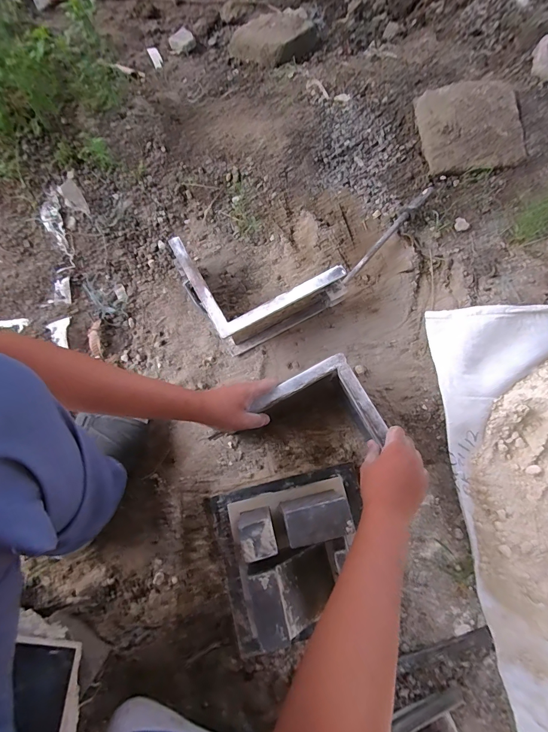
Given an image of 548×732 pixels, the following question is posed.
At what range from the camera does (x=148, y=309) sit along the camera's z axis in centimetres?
69.4

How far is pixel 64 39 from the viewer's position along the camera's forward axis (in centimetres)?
66.1

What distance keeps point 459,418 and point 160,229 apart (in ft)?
2.283

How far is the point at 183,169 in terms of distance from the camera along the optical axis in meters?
0.728

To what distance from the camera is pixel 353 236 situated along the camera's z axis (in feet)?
2.361

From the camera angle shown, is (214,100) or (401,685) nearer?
(401,685)

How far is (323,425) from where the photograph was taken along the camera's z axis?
635mm

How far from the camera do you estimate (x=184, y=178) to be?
0.726 m

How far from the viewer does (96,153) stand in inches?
27.54

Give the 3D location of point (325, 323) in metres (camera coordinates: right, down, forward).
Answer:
(0.104, -0.086, 0.679)

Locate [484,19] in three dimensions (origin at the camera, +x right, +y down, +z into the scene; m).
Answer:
(0.558, -0.916, 0.898)

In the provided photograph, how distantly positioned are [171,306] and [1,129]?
494 millimetres

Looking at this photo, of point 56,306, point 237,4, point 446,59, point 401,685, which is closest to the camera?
point 401,685

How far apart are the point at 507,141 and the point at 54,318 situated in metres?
0.986

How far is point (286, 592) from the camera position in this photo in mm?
474

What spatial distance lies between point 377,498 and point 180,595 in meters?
0.369

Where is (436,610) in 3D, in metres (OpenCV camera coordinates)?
(0.268, 0.403, 0.561)

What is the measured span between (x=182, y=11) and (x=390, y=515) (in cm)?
166.5

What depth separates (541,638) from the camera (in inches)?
20.99

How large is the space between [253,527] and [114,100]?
0.901 metres

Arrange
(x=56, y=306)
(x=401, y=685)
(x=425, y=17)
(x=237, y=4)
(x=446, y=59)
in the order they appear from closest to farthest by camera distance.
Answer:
(x=401, y=685) → (x=56, y=306) → (x=446, y=59) → (x=425, y=17) → (x=237, y=4)

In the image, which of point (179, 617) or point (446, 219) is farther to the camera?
point (446, 219)

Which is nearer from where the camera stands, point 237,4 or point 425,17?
point 425,17
